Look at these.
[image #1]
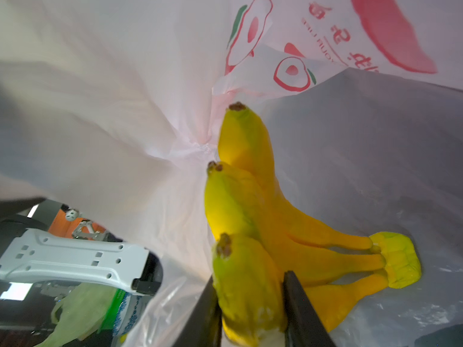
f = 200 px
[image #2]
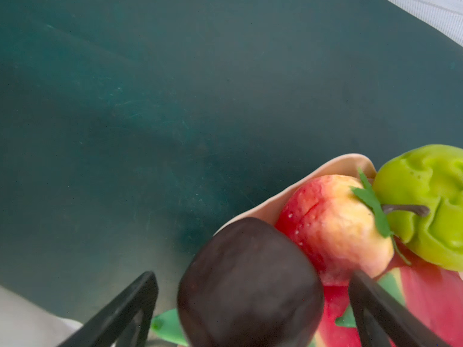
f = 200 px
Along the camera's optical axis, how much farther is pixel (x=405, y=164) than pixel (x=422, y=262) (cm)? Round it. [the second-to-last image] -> 4 cm
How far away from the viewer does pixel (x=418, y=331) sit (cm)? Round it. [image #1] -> 15 cm
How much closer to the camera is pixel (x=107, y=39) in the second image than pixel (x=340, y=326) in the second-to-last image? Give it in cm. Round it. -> 3 cm
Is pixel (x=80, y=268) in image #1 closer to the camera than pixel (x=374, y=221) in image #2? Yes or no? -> no
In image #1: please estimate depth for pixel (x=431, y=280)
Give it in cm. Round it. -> 16 cm
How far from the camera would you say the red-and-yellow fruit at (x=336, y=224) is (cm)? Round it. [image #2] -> 9 cm
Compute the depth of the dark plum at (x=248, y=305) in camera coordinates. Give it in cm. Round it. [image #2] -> 7 cm
